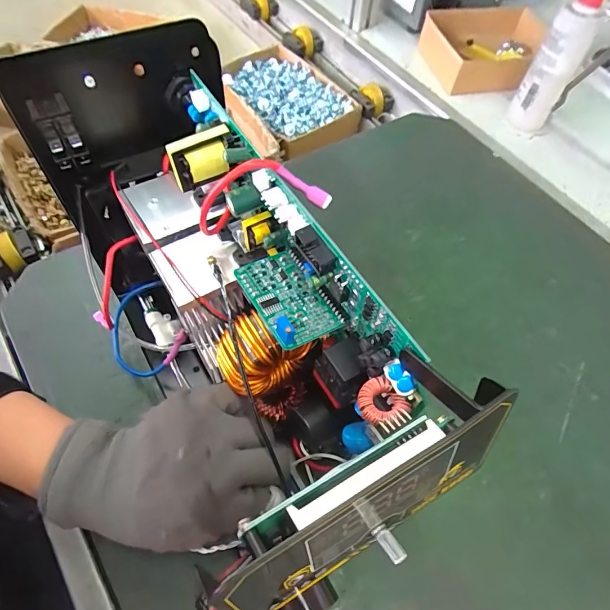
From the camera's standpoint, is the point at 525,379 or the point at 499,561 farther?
the point at 525,379

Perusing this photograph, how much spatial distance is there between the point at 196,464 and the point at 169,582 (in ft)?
0.402

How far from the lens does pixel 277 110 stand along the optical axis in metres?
0.670

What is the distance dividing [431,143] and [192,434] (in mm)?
484

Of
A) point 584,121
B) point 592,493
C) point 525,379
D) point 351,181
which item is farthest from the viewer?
point 584,121

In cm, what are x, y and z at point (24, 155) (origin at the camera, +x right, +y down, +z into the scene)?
(-40.2, -20.4, 61.3)

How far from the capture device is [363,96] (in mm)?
674

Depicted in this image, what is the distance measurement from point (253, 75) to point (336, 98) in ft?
0.498

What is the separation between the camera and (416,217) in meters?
0.487

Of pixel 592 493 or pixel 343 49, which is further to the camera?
pixel 343 49

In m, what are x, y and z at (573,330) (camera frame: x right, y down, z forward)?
(0.269, 0.031, 0.412)

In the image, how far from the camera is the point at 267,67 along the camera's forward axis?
28.98 inches

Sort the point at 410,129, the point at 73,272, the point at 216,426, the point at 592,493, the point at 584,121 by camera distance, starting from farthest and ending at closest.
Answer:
1. the point at 584,121
2. the point at 410,129
3. the point at 73,272
4. the point at 592,493
5. the point at 216,426

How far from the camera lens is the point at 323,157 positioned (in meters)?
0.525

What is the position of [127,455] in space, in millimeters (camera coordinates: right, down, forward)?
(-107, 92, 229)

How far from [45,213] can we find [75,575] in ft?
1.503

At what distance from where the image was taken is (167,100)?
29.4cm

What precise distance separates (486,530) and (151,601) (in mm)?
257

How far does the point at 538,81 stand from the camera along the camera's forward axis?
557 millimetres

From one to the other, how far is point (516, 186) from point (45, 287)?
0.554m

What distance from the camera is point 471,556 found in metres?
0.283

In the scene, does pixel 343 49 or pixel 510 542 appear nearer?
pixel 510 542

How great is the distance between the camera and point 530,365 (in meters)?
0.383
